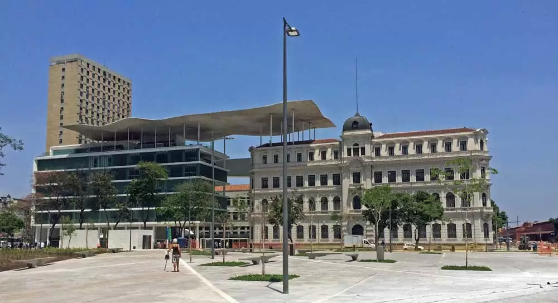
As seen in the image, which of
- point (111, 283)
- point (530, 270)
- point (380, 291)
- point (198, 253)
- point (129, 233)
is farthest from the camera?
point (129, 233)

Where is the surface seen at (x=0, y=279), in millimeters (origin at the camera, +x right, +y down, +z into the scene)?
(-12294, 5672, 23703)

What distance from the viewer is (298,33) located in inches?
705

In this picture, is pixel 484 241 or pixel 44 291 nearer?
pixel 44 291

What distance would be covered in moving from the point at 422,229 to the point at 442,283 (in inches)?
2335

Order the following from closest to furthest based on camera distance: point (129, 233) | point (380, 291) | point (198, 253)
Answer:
point (380, 291) < point (198, 253) < point (129, 233)

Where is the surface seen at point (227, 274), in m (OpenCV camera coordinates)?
(-2.47, 5.96, 25.91)

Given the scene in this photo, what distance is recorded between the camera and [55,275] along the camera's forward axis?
86.1 ft

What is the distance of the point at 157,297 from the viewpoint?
1645 cm

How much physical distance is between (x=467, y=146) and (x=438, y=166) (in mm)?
5051

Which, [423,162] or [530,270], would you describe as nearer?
[530,270]

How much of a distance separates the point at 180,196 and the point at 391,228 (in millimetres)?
29114

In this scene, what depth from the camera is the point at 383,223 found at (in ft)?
246

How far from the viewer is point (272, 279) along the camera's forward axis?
2186 centimetres

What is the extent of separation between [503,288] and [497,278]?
14.1 ft

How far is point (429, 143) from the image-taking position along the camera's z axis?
262ft

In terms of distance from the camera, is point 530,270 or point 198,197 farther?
point 198,197

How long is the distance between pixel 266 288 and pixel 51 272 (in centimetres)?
1541

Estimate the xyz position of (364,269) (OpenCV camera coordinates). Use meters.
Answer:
(4.70, 6.49, 29.44)

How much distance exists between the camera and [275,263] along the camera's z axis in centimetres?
3659

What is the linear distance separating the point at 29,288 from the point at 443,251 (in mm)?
58062

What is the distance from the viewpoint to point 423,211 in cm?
7162

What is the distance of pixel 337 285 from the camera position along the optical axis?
2020cm
